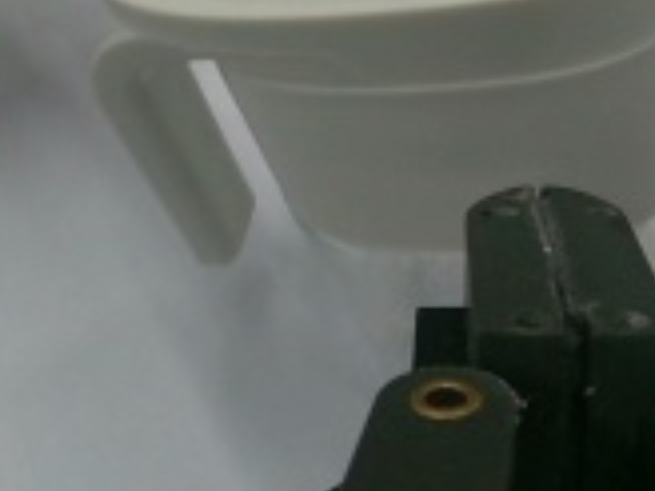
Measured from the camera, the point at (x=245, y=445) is 20.2 cm away.
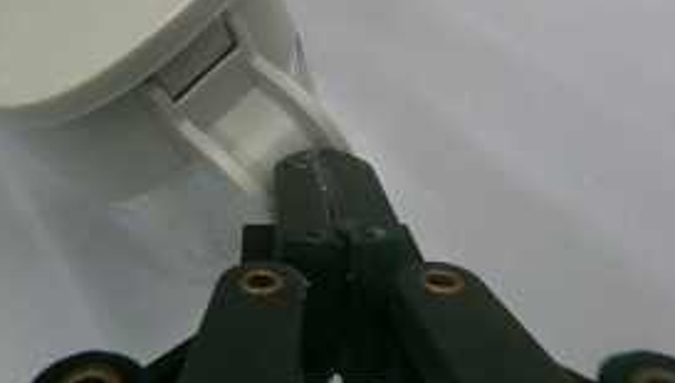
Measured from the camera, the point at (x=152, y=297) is 18.4 cm away.
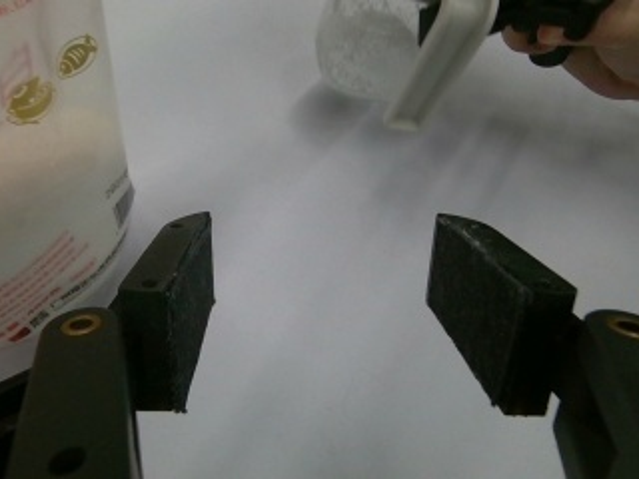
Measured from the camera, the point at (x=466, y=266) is 9.5 cm away.
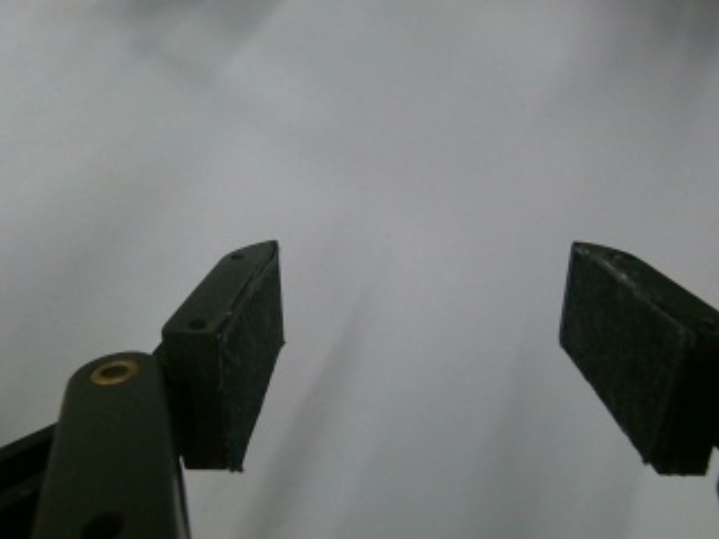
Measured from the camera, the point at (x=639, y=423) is 7.8 cm away.
